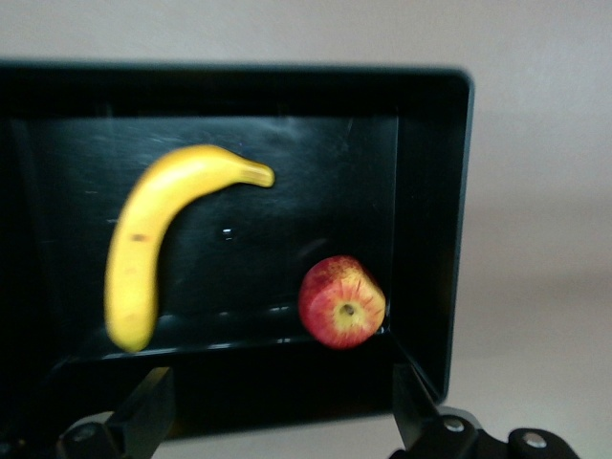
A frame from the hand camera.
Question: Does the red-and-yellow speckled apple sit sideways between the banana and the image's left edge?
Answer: no

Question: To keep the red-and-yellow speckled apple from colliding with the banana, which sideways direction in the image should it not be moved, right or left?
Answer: left

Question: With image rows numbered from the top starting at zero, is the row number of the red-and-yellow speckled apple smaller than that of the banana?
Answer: no

